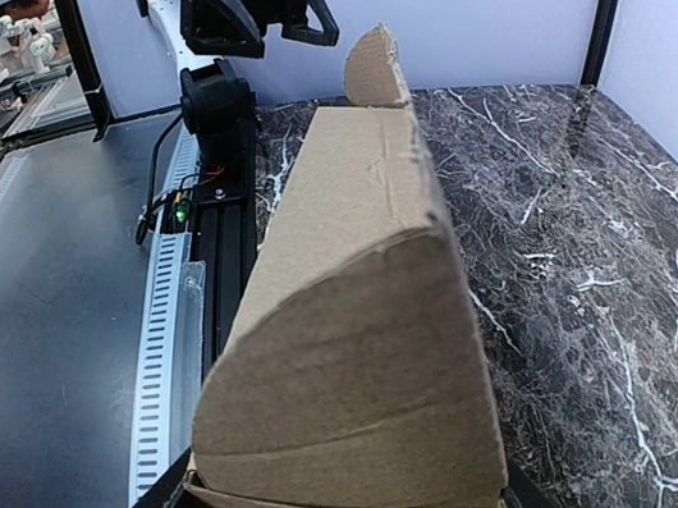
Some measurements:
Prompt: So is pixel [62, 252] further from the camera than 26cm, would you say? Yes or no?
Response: yes

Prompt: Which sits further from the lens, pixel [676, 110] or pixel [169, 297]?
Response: pixel [676, 110]

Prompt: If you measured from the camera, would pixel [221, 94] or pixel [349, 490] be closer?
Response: pixel [349, 490]

